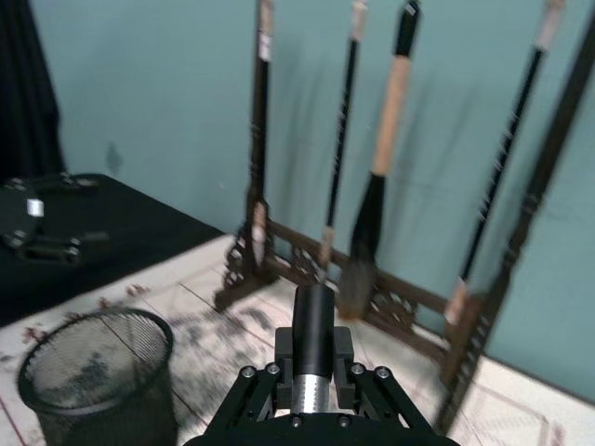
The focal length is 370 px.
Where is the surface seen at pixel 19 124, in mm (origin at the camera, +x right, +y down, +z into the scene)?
(-620, -223, 802)

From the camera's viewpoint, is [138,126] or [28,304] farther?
[138,126]

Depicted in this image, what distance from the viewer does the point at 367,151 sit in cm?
42.3

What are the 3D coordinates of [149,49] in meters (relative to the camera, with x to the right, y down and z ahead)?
(-0.239, -0.281, 0.581)

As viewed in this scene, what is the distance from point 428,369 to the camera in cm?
34.5

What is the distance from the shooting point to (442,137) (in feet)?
1.212

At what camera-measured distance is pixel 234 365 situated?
333 millimetres

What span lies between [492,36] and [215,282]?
0.376 m

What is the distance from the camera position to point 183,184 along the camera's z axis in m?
0.646

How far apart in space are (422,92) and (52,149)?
0.880 m

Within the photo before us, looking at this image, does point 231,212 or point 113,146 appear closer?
point 231,212

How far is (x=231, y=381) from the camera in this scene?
0.318 metres

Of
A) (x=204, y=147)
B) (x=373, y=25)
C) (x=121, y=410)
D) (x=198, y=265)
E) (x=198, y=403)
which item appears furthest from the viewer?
(x=204, y=147)

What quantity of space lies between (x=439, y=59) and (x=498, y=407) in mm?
320

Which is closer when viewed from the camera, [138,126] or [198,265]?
[198,265]

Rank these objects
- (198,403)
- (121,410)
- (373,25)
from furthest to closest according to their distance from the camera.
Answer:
(373,25) > (198,403) > (121,410)

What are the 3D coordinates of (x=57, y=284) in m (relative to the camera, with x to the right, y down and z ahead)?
(-0.274, 0.068, 0.410)

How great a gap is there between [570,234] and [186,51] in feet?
1.776

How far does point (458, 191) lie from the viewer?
376 mm

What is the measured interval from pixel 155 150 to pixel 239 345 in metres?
0.443

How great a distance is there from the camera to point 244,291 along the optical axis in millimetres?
416

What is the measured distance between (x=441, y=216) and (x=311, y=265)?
151mm

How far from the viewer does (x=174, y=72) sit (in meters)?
0.574
